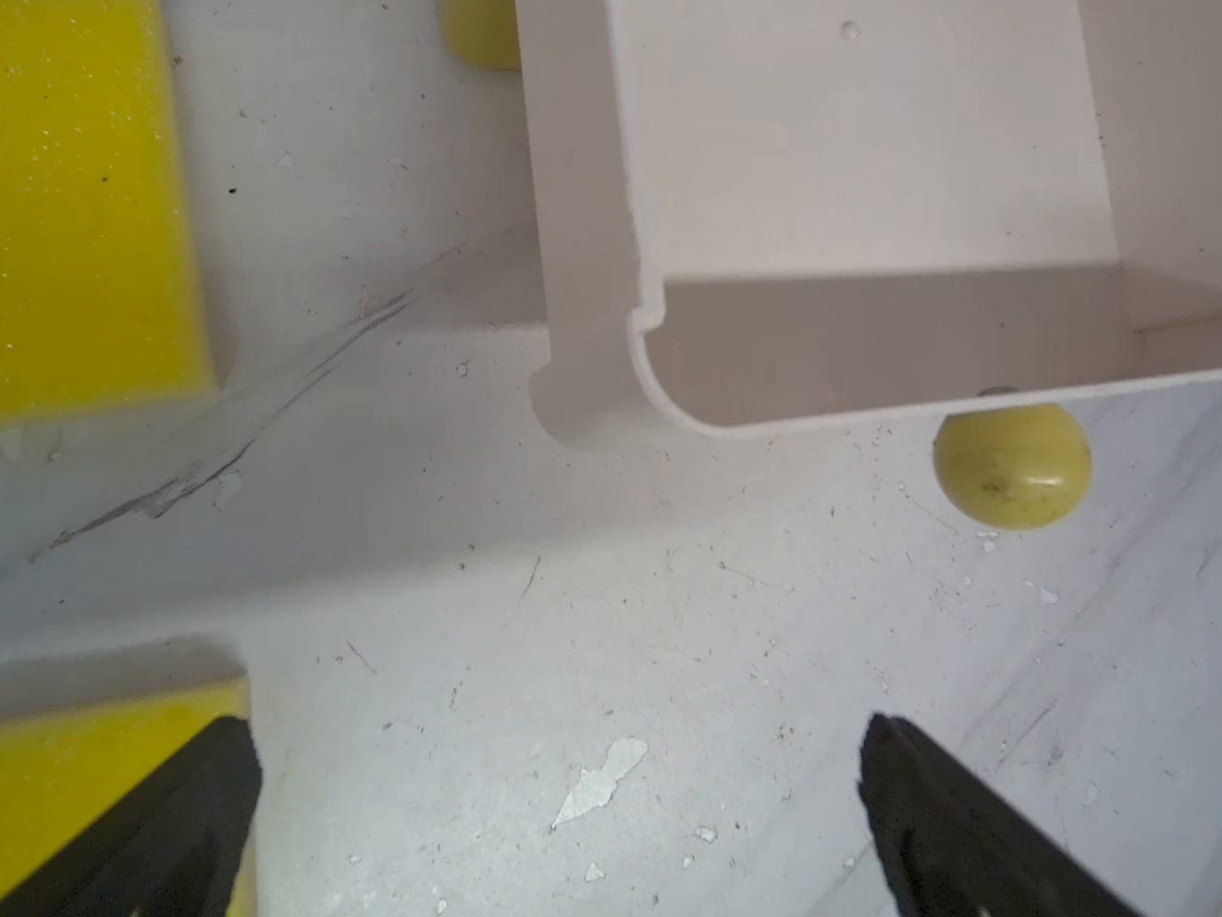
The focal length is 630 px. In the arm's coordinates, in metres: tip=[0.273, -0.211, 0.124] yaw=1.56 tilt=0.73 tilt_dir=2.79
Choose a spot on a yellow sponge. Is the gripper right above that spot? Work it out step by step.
Yellow sponge: at (19, 189)
Going straight down, the gripper lands at: (468, 644)
Gap right in the image ≈ -0.123 m
Gap up in the image ≈ 0.114 m
Image right, in the arm's axes = (cos(yaw), sin(yaw)) = (cos(1.56), sin(1.56)) = (0.011, 1.000)
Image up, in the arm's axes = (-sin(yaw), cos(yaw)) = (-1.000, 0.011)
Move = gap right × image right + gap up × image up = -0.123 × (0.011, 1.000) + 0.114 × (-1.000, 0.011) = (-0.115, -0.122) m
New position = tip + move = (0.273, -0.211) + (-0.115, -0.122) = (0.158, -0.333) m
Distance to move = √((-0.115)² + (-0.122)²) = 0.168 m
Lined up (within 0.02 m)? 0.168 ≥ 0.02, so no
